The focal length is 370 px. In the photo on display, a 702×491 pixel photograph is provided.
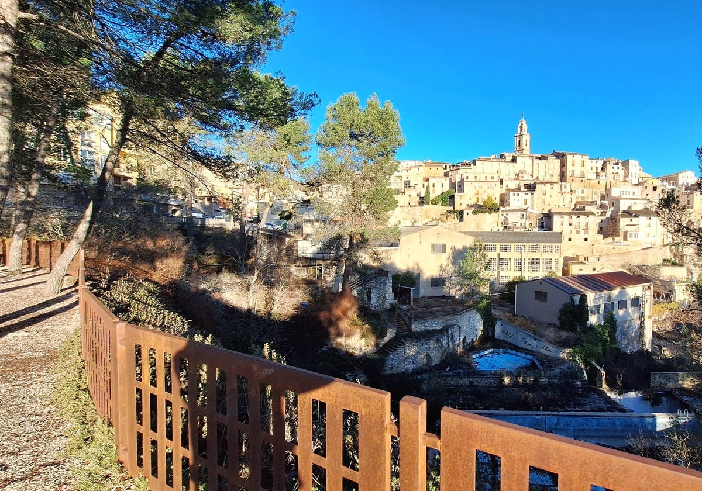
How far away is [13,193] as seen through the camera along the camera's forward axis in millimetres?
12508

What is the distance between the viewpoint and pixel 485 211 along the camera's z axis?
180 ft

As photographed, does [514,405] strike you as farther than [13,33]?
Yes

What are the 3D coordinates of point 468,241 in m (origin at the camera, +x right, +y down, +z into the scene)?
(8.94, -0.33, 28.39)

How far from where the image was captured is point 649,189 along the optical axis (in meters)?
70.0

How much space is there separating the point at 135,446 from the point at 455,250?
26.8m

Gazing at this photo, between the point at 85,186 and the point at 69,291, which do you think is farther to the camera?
the point at 85,186

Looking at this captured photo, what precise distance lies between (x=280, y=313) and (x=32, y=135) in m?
9.38

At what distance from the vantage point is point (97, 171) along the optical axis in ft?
61.1

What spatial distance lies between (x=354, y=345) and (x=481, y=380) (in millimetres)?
5782

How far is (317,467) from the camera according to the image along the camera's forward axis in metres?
4.61

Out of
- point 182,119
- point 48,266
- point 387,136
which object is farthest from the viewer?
point 387,136

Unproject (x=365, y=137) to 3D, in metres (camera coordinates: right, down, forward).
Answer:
(0.73, -5.47, 18.86)

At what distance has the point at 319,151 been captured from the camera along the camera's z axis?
18562 mm

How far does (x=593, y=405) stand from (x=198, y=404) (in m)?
17.5

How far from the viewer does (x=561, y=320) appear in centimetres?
2248

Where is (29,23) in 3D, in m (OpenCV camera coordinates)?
(-5.27, -3.65, 6.11)

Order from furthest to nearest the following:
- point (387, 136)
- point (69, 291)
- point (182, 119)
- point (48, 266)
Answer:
1. point (387, 136)
2. point (48, 266)
3. point (69, 291)
4. point (182, 119)

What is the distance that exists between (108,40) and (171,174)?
12670mm

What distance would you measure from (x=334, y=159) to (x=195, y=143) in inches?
403

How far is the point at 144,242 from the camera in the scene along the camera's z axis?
13383 mm

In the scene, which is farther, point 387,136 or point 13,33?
point 387,136

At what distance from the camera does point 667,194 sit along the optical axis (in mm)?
12039
